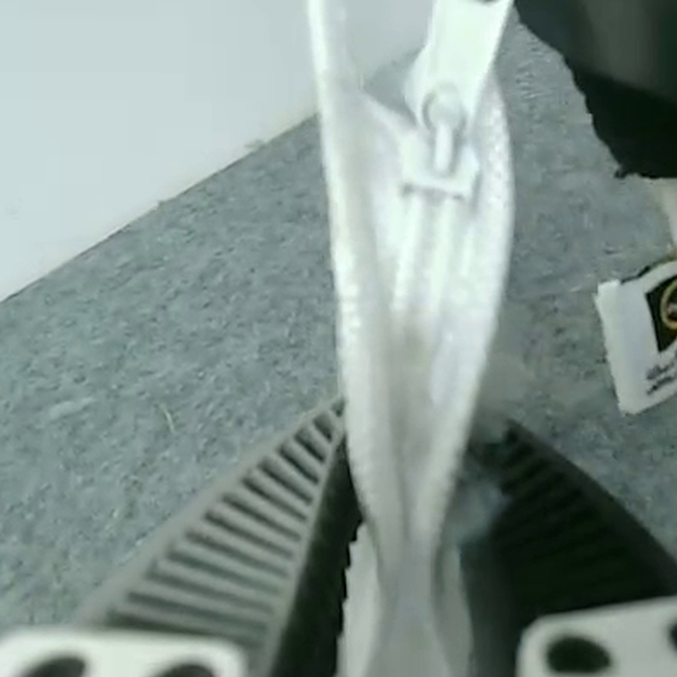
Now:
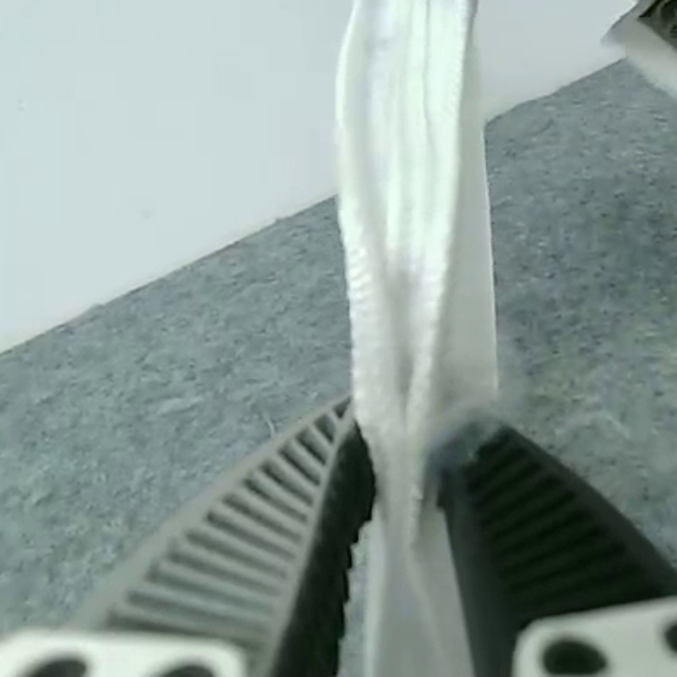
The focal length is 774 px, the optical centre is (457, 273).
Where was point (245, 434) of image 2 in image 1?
[142, 429]
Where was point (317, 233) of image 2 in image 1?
[204, 211]
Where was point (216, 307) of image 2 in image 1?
[101, 301]
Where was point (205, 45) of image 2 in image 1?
[53, 21]
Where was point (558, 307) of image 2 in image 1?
hidden
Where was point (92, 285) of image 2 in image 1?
out of view
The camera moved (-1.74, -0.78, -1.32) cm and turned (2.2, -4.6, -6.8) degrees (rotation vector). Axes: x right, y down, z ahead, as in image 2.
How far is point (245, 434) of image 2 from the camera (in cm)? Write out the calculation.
Same point in image 1: (142, 429)
Lens distortion: small
With the camera's turn undone = (142, 429) rotated by (-2.2, 4.6, 6.8) degrees = (193, 421)
Shift in x = 193 − 245 = -52 px
Pixels from centre = 193 − 457 = -264 px
Depth = (focal length × move right − pixels from centre × move ahead) ÷ shift = (774 × (-1.74) − (-264) × (-1.32)) ÷ (-52) = (-1346.76 − 348.48) ÷ (-52) = -1695.24 ÷ (-52) = 32.6 cm
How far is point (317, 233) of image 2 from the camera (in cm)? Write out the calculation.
Same point in image 1: (204, 211)
Lens distortion: small
With the camera's turn undone = (204, 211) rotated by (-2.2, 4.6, 6.8) degrees = (279, 217)
Shift in x = 279 − 317 = -38 px
Pixels from centre = 279 − 457 = -178 px
Depth = (focal length × move right − pixels from centre × move ahead) ÷ shift = (774 × (-1.74) − (-178) × (-1.32)) ÷ (-38) = (-1346.76 − 234.96) ÷ (-38) = -1581.72 ÷ (-38) = 41.6 cm
